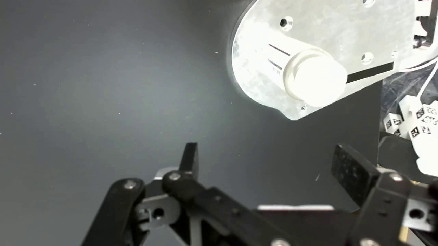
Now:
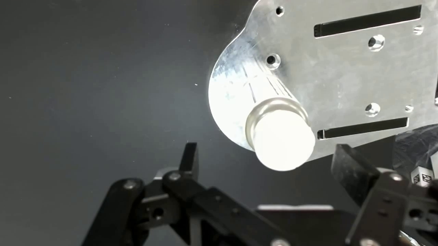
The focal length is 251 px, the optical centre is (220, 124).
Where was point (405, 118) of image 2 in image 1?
[391, 62]
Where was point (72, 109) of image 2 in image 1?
[99, 89]
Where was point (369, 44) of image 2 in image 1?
[364, 1]
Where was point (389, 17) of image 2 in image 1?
out of view
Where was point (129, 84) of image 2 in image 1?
[154, 58]
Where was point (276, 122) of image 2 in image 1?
[315, 67]
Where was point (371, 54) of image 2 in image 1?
[365, 10]
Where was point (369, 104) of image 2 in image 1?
[363, 54]
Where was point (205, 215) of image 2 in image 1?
on the gripper
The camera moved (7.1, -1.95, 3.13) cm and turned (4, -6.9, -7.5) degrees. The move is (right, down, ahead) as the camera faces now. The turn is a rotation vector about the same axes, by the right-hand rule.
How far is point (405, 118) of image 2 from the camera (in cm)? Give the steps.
Same point in image 1: (391, 62)
Lens distortion: small
Corrected for the turn = (391, 62) rotated by (-4, 6.9, 7.5) degrees = (443, 102)
Shift in x = 443 − 405 = 38 px
Pixels from centre = 443 − 220 = 223 px
Depth = (focal length × move right − pixels from centre × move ahead) / shift = (251 × 7.1 − 223 × 3.13) / 38 = (1782.1 − 697.99) / 38 = 1084.11 / 38 = 28.5 cm
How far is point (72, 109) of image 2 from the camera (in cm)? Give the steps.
Same point in image 1: (99, 89)
Lens distortion: small
Corrected for the turn = (99, 89) rotated by (-4, 6.9, 7.5) degrees = (139, 95)
Shift in x = 139 − 72 = 67 px
Pixels from centre = 139 − 220 = -81 px
Depth = (focal length × move right − pixels from centre × move ahead) / shift = (251 × 7.1 − (-81) × 3.13) / 67 = (1782.1 − (-253.53)) / 67 = 2035.63 / 67 = 30.4 cm
